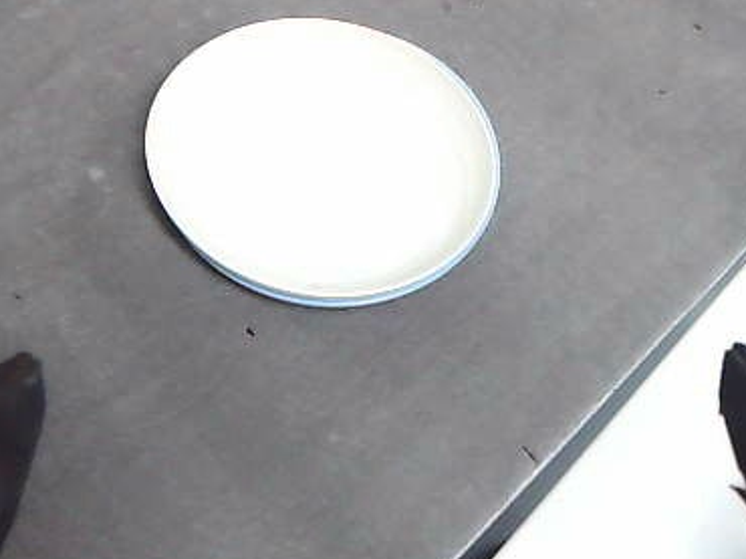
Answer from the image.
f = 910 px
remaining end effector advance to the white plate at column 321, row 160?
a. 120.1 centimeters
b. 70.7 centimeters
c. 41.6 centimeters
d. 24.5 centimeters
c
Operator check: the white plate at column 321, row 160 left or right of TCP?
a. left
b. right
a
